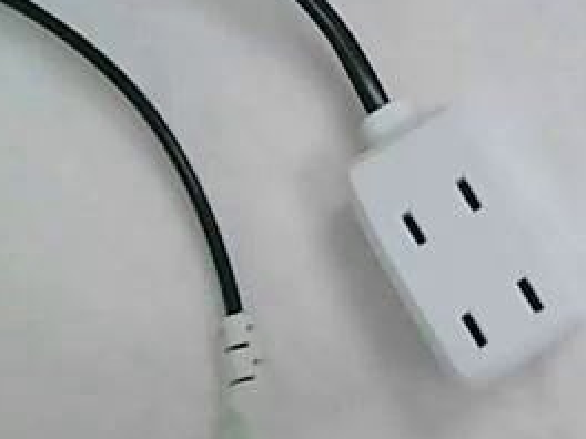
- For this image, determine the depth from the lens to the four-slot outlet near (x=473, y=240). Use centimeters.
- 18.0 centimeters
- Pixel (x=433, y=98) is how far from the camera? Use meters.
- 0.207 meters
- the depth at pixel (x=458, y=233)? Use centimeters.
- 18.1 centimeters
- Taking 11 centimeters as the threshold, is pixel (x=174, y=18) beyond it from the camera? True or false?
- true
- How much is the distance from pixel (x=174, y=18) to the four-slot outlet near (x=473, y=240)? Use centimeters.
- 8.4 centimeters
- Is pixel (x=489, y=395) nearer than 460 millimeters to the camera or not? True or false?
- true
